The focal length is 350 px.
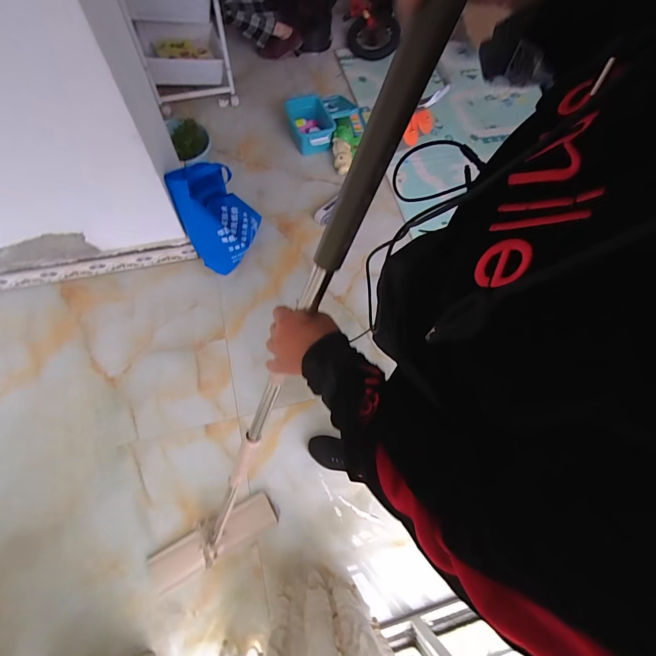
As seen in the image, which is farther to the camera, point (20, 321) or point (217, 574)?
point (20, 321)

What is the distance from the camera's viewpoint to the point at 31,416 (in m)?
1.19

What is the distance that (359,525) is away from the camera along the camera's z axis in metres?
1.07

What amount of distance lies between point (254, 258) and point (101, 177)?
56.4 cm

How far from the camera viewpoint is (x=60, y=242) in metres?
1.24

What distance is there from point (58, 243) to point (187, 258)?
1.383ft

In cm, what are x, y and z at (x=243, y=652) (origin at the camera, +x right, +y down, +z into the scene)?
(-23.6, 89.9, 97.9)

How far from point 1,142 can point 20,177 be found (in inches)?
4.13

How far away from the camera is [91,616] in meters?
0.97

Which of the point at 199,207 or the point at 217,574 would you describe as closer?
the point at 217,574

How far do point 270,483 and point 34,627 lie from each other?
28.23 inches

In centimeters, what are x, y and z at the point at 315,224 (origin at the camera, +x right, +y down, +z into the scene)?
(-5.4, -45.7, 155.8)

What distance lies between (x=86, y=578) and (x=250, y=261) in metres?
1.14

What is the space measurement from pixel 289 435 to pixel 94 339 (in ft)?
2.67

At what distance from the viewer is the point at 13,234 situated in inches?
46.01

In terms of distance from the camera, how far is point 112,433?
1149mm

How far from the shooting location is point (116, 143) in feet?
3.29

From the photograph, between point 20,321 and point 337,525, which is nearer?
point 337,525

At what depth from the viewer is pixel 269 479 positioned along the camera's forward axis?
110.4 cm

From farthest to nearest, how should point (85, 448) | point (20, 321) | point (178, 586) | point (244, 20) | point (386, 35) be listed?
point (386, 35), point (244, 20), point (20, 321), point (85, 448), point (178, 586)

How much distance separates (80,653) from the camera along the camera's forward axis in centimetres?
93.6

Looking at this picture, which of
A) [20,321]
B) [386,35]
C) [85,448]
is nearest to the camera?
[85,448]

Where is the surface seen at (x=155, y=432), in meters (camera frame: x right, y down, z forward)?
(-0.561, 0.339, 1.146)
